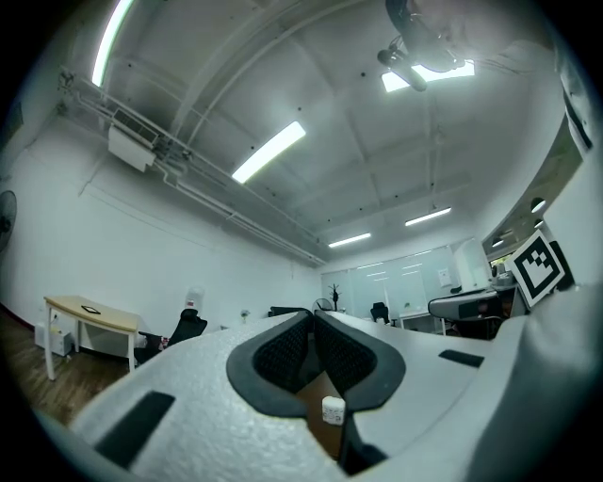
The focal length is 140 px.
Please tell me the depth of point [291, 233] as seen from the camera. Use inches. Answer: About 173.2 in
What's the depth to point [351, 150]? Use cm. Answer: About 238.7 cm
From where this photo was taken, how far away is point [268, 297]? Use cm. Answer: About 318.0 cm
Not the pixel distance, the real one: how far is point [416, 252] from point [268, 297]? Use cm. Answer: About 427.7 cm
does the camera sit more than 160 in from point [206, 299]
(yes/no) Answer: No
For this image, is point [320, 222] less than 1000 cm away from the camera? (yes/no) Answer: Yes
